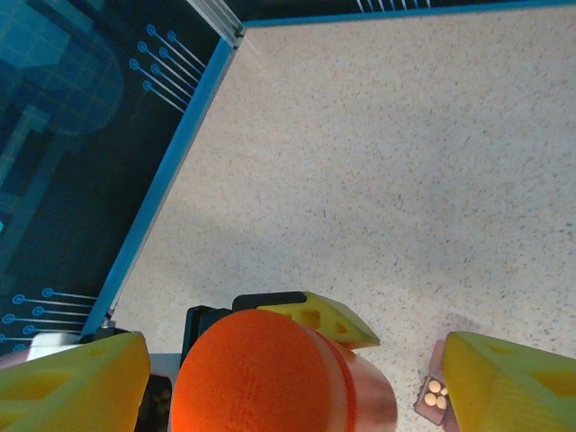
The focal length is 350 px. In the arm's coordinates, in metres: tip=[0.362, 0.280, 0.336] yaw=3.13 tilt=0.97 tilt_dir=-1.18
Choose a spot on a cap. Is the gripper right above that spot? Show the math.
Cap: at (247, 374)
Where the gripper would land: (295, 350)
Error right in the picture: about -0.013 m
Error up in the picture: about -0.005 m
Picture right, in the arm's axes = (cos(yaw), sin(yaw)) = (cos(3.13), sin(3.13)) = (-1.000, 0.012)
Picture up, in the arm's axes = (-sin(yaw), cos(yaw)) = (-0.012, -1.000)
Move = error right * picture right + error up * picture up = -0.013 * (-1.000, 0.012) + (-0.005) * (-0.012, -1.000) = (0.013, 0.005) m
Target = tip + move = (0.362, 0.280) + (0.013, 0.005) = (0.375, 0.285) m
Distance to move = sqrt(0.013^2 + 0.005^2) = 0.014 m
Lined up (within 0.02 m)? 0.014 < 0.02, so yes
